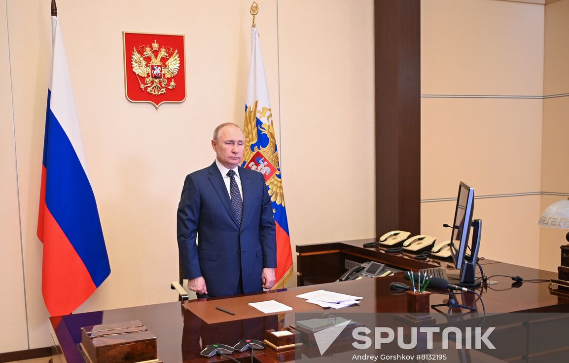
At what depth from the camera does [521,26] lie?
5.87 meters

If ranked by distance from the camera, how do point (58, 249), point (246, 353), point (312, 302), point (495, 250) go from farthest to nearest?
point (495, 250) → point (58, 249) → point (312, 302) → point (246, 353)

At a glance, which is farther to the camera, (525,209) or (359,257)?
(525,209)

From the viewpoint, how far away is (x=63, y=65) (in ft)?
13.1

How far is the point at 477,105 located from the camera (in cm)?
569

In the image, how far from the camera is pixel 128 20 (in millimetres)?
4351

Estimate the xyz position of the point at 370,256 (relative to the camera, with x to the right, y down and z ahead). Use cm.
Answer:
(65, 57, 421)

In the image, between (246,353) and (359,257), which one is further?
(359,257)

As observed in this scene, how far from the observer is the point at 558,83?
583cm

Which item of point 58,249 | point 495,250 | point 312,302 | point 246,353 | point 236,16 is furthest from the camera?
point 495,250

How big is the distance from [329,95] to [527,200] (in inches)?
101

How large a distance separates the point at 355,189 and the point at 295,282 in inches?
41.1

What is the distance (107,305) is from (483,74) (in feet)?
13.9

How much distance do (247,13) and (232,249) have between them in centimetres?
240

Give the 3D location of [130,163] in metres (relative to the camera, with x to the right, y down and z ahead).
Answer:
(-1.23, -0.14, 4.40)

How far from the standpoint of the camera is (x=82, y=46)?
422cm

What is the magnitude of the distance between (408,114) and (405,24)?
2.56 feet

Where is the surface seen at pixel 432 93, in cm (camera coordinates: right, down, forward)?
(144, -86, 546)

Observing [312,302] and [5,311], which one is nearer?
[312,302]

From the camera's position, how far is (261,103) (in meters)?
4.59

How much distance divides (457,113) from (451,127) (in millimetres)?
159

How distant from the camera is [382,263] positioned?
4035mm

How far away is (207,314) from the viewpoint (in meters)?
2.36
